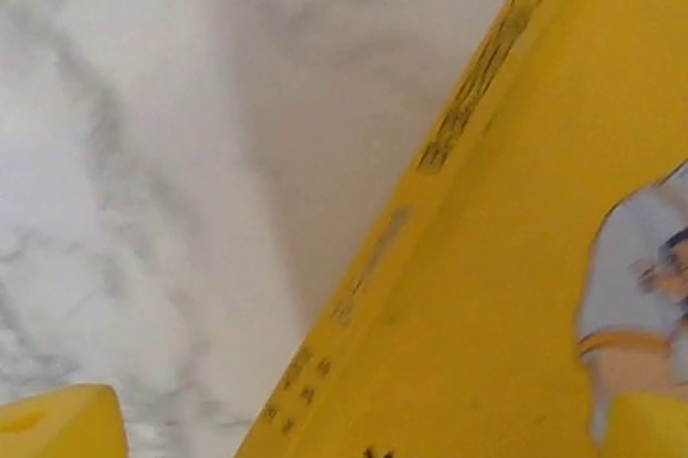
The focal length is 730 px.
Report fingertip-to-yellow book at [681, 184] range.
0.073m
